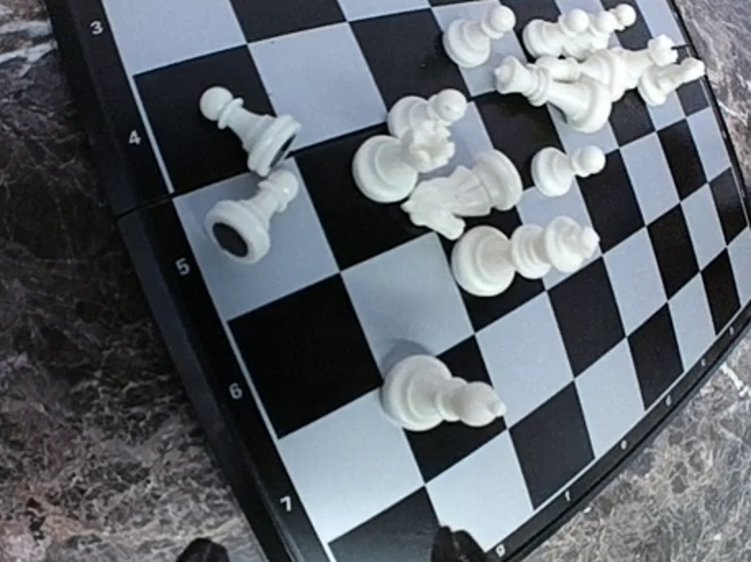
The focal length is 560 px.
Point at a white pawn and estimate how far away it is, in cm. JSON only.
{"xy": [236, 223], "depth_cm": 11.9}
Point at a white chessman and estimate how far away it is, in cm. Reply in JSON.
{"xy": [422, 395], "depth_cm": 13.5}
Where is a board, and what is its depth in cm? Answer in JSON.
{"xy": [302, 13], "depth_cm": 14.7}
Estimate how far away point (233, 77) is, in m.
0.138
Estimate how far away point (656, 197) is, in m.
0.196
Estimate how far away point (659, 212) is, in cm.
19.6
